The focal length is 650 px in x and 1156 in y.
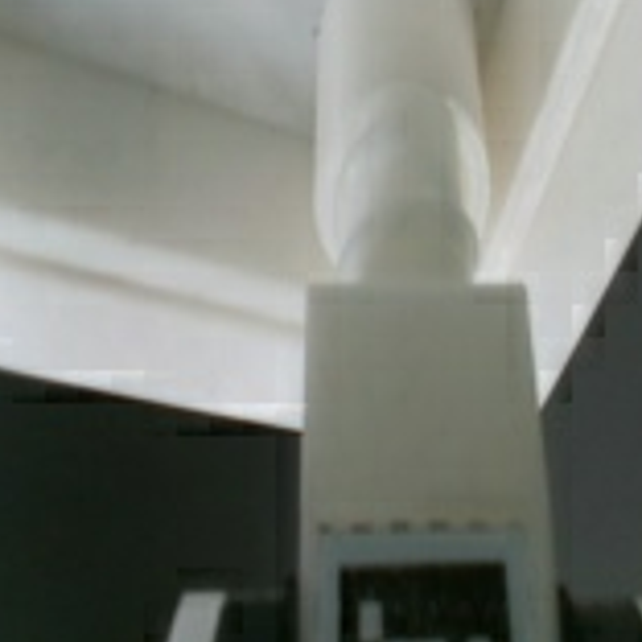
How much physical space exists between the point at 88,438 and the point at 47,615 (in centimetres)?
8.1

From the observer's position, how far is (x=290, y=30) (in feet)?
0.430

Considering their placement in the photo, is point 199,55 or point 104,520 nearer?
point 199,55

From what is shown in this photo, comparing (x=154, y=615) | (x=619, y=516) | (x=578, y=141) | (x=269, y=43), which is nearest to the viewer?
(x=578, y=141)

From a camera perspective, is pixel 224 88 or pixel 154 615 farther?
pixel 154 615

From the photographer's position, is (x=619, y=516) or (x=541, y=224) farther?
(x=619, y=516)

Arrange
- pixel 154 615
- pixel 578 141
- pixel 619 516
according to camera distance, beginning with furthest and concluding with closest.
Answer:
1. pixel 154 615
2. pixel 619 516
3. pixel 578 141

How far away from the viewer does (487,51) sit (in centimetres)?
13.1

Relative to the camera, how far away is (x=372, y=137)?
92 millimetres

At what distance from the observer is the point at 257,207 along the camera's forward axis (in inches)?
5.26

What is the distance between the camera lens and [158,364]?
0.139 meters

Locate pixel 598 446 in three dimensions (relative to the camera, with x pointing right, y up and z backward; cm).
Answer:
(9.2, -2.4, -20.9)

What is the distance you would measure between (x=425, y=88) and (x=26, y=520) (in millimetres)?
188

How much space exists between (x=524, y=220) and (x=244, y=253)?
0.054 metres

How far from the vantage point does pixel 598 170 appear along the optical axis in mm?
113

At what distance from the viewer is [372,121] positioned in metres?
0.093

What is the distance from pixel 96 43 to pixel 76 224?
0.024 m

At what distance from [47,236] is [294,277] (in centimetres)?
4.5

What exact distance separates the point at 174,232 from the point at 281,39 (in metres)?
0.030

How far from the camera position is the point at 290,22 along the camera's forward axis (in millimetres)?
130

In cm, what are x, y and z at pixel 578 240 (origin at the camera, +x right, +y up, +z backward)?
(4.9, 0.9, -12.1)

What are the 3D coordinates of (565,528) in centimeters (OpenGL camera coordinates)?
(9.0, -4.3, -23.4)

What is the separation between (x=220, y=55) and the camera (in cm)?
13.4
